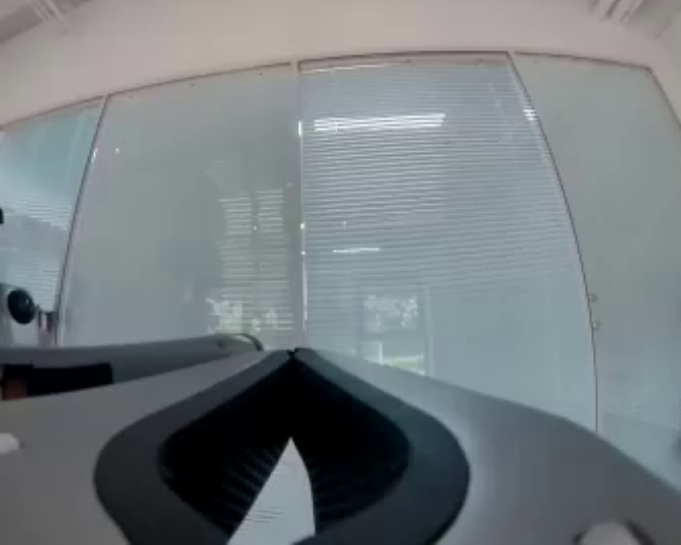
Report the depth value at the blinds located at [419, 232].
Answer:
1107 mm.
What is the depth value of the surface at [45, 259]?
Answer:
1048 mm.
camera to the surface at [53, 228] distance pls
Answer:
1063 mm.
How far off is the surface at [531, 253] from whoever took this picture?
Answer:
1112 mm.
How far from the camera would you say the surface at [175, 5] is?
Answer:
1221 mm.
